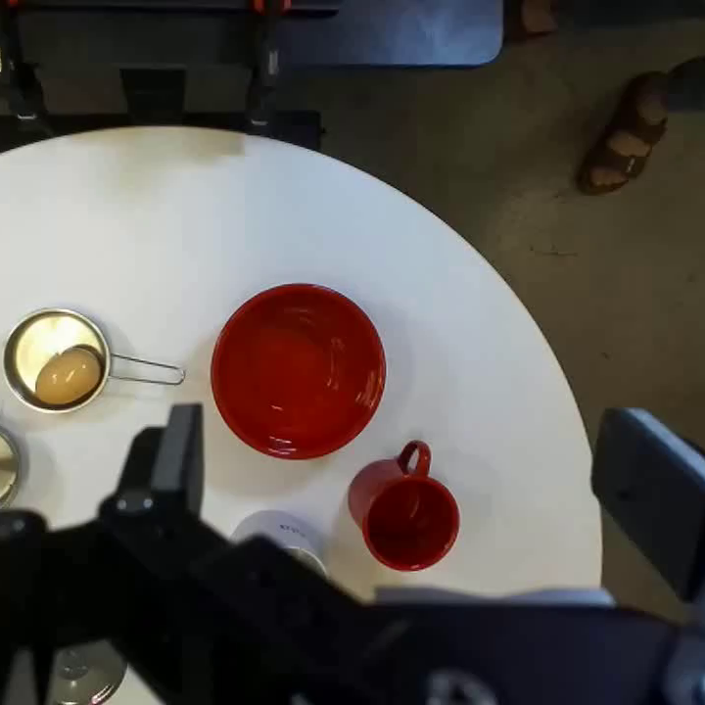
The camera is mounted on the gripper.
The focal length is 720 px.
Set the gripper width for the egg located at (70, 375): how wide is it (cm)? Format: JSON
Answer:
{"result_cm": 4.8}
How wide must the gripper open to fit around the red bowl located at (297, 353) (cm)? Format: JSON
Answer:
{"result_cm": 15.0}
